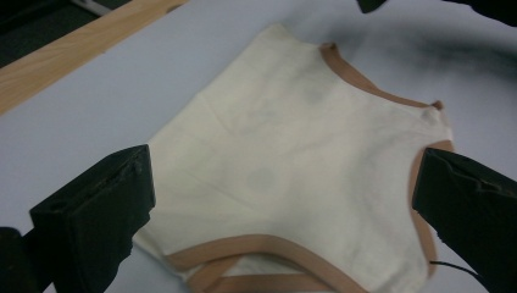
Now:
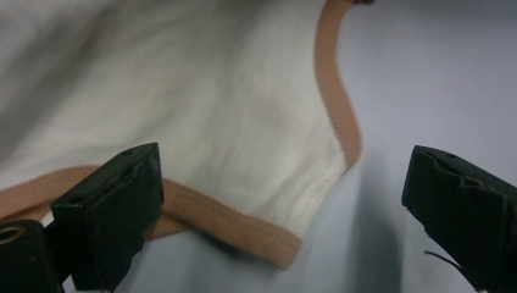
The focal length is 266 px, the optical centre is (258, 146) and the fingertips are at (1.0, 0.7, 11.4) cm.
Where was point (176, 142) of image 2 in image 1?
[322, 231]
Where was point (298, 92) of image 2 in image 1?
[400, 219]
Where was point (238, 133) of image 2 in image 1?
[363, 237]
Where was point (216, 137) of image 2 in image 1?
[349, 236]
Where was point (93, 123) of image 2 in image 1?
[266, 204]
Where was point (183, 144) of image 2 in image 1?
[327, 235]
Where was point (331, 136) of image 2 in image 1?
[420, 254]
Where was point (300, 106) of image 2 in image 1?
[401, 229]
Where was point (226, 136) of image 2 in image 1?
[355, 236]
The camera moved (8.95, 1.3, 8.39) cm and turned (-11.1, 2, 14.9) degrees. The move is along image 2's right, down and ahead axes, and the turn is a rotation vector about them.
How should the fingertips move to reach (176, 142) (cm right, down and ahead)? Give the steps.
Match in image 1: (322, 231)
Lens distortion: small
With the camera's turn undone = (322, 231) rotated by (11.1, -2, -14.9) degrees = (323, 160)
Disparity in x = 323 - 176 = 147 px
Pixels from centre = 323 - 258 = 65 px
Depth = (focal length * move right - pixels from centre * move ahead) / disparity = (266 * 8.95 - 65 * 8.39) / 147 = (2380.7 - 545.35) / 147 = 1835.35 / 147 = 12.5 cm
Right of the camera = (x - centre x) * depth / focal length = (176 - 258) * 12.5 / 266 = -3.9 cm
Down from the camera = (y - centre y) * depth / focal length = (142 - 146) * 12.5 / 266 = -0.2 cm
Offset = (right, down, depth) - fingertips = (-3.9, -0.2, 12.5) - (1.0, 0.7, 11.4) = (-4.9, -0.9, 1.1) cm
Would closing now pinch that exact spot? maybe
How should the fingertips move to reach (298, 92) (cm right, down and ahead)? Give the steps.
Match in image 1: (400, 219)
Lens distortion: small
With the camera's turn undone = (400, 219) rotated by (11.1, -2, -14.9) degrees = (393, 130)
Disparity in x = 393 - 298 = 95 px
Pixels from centre = 393 - 258 = 135 px
Depth = (focal length * move right - pixels from centre * move ahead) / disparity = (266 * 8.95 - 135 * 8.39) / 95 = (2380.7 - 1132.65) / 95 = 1248.05 / 95 = 13.1 cm
Right of the camera = (x - centre x) * depth / focal length = (298 - 258) * 13.1 / 266 = 2.0 cm
Down from the camera = (y - centre y) * depth / focal length = (92 - 146) * 13.1 / 266 = -2.7 cm
Offset = (right, down, depth) - fingertips = (2.0, -2.7, 13.1) - (1.0, 0.7, 11.4) = (1.0, -3.4, 1.7) cm
Would closing now pinch that exact spot? no
